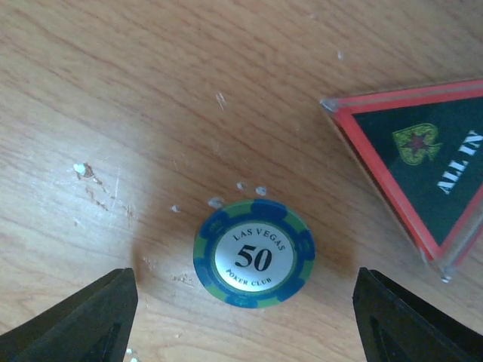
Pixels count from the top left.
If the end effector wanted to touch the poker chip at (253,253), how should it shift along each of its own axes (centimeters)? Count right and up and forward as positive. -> (0.3, 0.9, 0.5)
